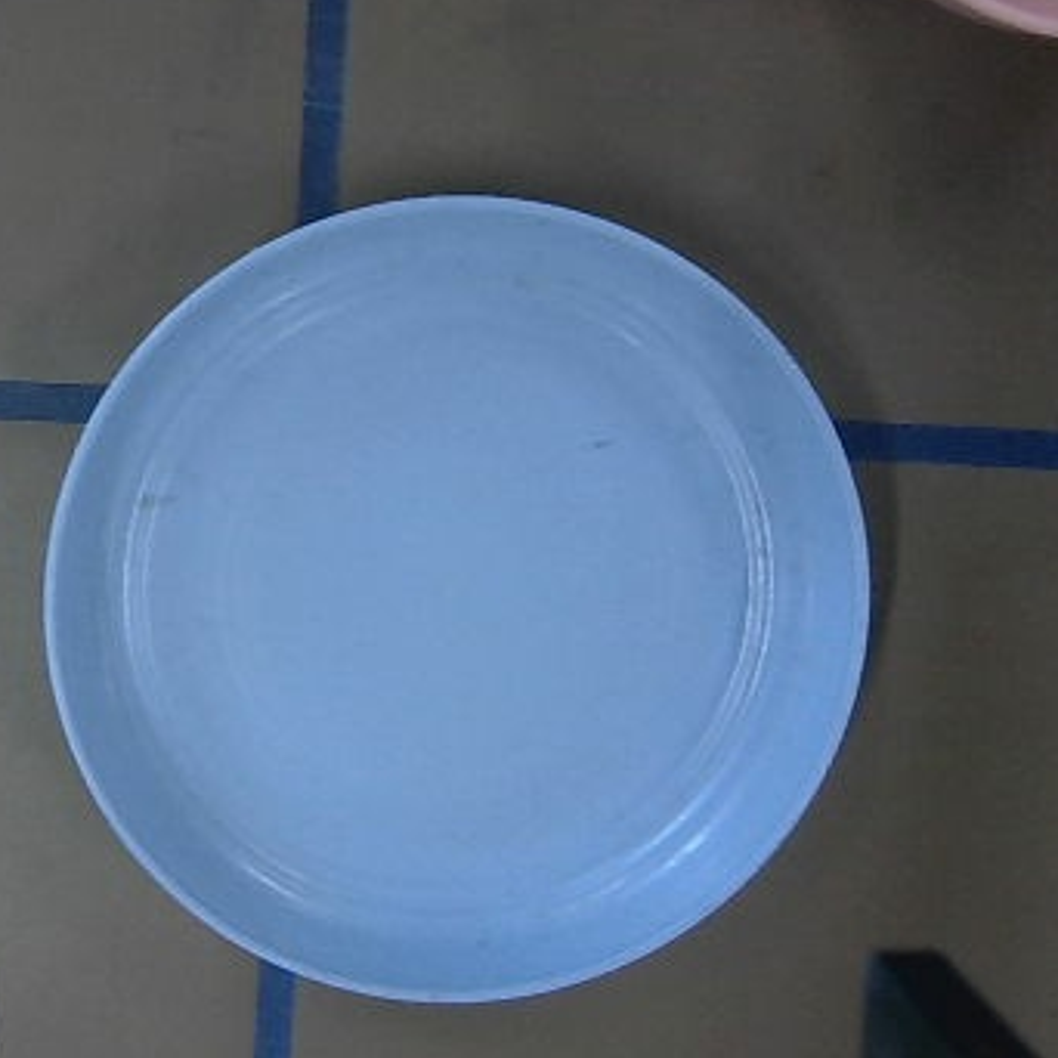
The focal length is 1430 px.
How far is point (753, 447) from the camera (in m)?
0.347
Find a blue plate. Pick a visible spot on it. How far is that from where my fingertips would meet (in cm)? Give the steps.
Where the fingertips would meet: pixel (418, 1001), depth ~ 16.0 cm
Blue plate: pixel (459, 595), depth ~ 36.4 cm
Ahead = object depth - fingertip depth = 36.4 - 16.0 = 20.4 cm
Right of the fingertips ~ 2.4 cm
Down from the fingertips ~ -2.6 cm
Distance = sqrt(ahead**2 + right**2 + down**2) = sqrt(20.4**2 + 2.4**2 + (-2.6)**2) = 20.7 cm
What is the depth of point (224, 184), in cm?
35.2
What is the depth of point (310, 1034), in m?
0.385
